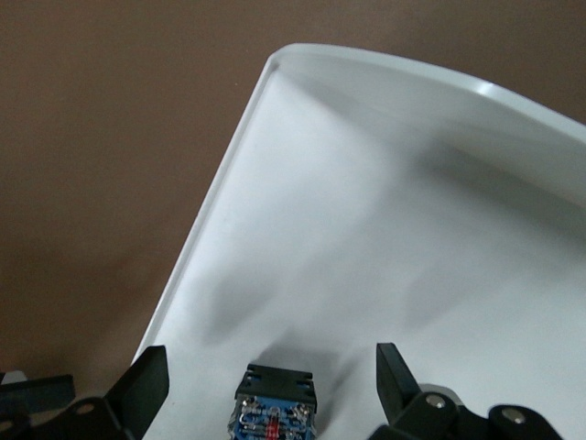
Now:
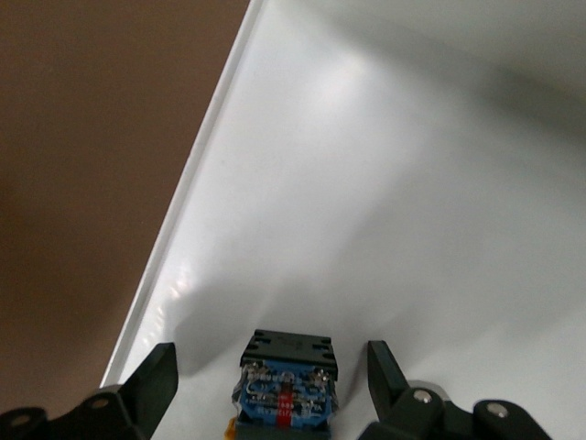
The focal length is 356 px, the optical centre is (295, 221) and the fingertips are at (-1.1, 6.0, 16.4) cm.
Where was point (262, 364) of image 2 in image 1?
[254, 400]
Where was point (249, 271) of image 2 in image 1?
[243, 314]
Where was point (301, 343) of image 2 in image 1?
[287, 379]
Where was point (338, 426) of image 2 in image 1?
out of view
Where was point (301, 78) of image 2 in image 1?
[290, 146]
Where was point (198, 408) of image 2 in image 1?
[195, 432]
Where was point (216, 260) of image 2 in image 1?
[215, 303]
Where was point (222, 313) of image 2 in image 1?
[219, 350]
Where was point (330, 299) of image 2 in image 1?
[312, 341]
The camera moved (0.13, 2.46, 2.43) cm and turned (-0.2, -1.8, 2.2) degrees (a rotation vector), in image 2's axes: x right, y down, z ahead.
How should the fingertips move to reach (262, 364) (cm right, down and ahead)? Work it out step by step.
Match in image 1: (254, 400)
Lens distortion: small
With the camera's turn undone = (254, 400) rotated by (0.2, 1.8, -2.2) degrees = (272, 399)
Disparity in y = 399 − 364 = 35 px
Pixels from centre = 399 − 221 = 178 px
Depth = (focal length × move down − pixels from centre × move ahead) ÷ disparity = (356 × 2.46 − 178 × 2.43) ÷ 35 = (875.76 − 432.54) ÷ 35 = 443.22 ÷ 35 = 12.7 cm
Right of the camera = (x − centre x) × depth ÷ focal length = (262 − 295) × 12.7 ÷ 356 = -1.2 cm
Down from the camera = (y − centre y) × depth ÷ focal length = (364 − 221) × 12.7 ÷ 356 = 5.1 cm
From the fingertips = (right, down, depth) − fingertips = (-1.2, 5.1, 12.7) − (-1.1, 6.0, 16.4) = (-0.1, -0.9, -3.7) cm
Between the fingers? maybe
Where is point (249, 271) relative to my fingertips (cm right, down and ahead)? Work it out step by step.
Match in image 1: (243, 314)
Lens distortion: small
With the camera's turn undone = (243, 314) rotated by (0.2, 1.8, -2.2) degrees = (258, 314)
Disparity in y = 314 − 271 = 43 px
Pixels from centre = 314 − 221 = 93 px
Depth = (focal length × move down − pixels from centre × move ahead) ÷ disparity = (356 × 2.46 − 93 × 2.43) ÷ 43 = (875.76 − 225.99) ÷ 43 = 649.77 ÷ 43 = 15.1 cm
Right of the camera = (x − centre x) × depth ÷ focal length = (249 − 295) × 15.1 ÷ 356 = -2.0 cm
Down from the camera = (y − centre y) × depth ÷ focal length = (271 − 221) × 15.1 ÷ 356 = 2.1 cm
From the fingertips = (right, down, depth) − fingertips = (-2.0, 2.1, 15.1) − (-1.1, 6.0, 16.4) = (-0.9, -3.9, -1.3) cm
Between the fingers? no
